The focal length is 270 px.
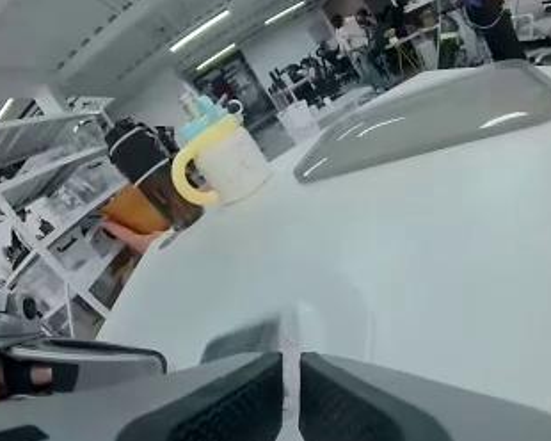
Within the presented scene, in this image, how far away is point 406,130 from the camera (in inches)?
13.03

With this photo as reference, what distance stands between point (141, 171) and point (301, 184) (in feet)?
1.069

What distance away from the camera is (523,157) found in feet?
0.566

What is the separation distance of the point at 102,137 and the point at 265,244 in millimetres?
2828

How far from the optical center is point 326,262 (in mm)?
223

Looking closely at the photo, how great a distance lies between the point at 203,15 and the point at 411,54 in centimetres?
373.6

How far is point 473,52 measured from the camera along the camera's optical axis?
8.167 feet

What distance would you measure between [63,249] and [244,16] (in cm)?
552.9

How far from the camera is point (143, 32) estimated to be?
348.6 cm

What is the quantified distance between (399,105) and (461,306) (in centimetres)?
41.2

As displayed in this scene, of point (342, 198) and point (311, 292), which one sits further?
point (342, 198)

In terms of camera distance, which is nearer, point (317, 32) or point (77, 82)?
point (77, 82)

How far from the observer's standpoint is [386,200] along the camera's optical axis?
24.4 centimetres

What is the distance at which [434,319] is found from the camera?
0.428 feet

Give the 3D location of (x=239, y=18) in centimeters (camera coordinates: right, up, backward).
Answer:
(-78.9, 415.8, -479.0)

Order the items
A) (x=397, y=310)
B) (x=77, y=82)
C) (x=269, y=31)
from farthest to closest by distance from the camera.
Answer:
1. (x=269, y=31)
2. (x=77, y=82)
3. (x=397, y=310)

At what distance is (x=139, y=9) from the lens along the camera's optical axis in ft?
9.263

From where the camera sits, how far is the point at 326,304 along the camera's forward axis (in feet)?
0.607

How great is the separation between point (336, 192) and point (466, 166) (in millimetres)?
144

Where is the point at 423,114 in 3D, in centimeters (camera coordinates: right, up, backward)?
(21.1, 15.3, -33.9)

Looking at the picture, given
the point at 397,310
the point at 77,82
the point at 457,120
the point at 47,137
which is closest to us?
the point at 397,310

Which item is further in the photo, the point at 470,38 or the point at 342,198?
the point at 470,38

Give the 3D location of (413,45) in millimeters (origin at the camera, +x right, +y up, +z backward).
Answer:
(2231, 2899, -3651)
